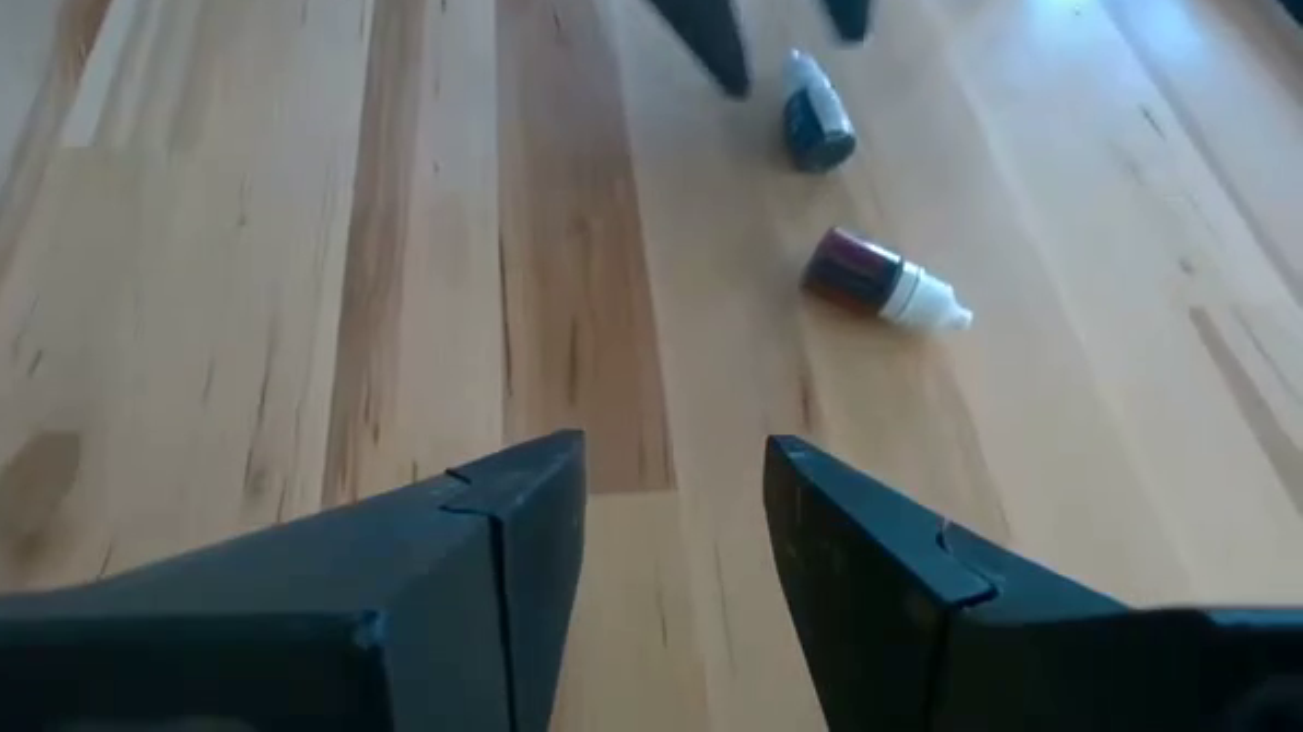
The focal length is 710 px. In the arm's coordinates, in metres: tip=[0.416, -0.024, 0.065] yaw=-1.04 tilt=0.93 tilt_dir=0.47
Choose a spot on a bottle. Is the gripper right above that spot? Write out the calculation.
Bottle: at (858, 274)
Going straight down, the gripper lands at: (638, 578)
Gap right in the image ≈ 0.064 m
Gap up in the image ≈ 0.083 m
Image right, in the arm's axes = (cos(yaw), sin(yaw)) = (cos(-1.04), sin(-1.04)) = (0.506, -0.862)
Image up, in the arm's axes = (-sin(yaw), cos(yaw)) = (0.862, 0.506)
Move = gap right × image right + gap up × image up = 0.064 × (0.506, -0.862) + 0.083 × (0.862, 0.506) = (0.104, -0.013) m
Target = tip + move = (0.416, -0.024) + (0.104, -0.013) = (0.520, -0.037) m
Distance to move = √(0.104² + (-0.013)²) = 0.105 m
Lined up (within 0.02 m)? 0.105 ≥ 0.02, so no
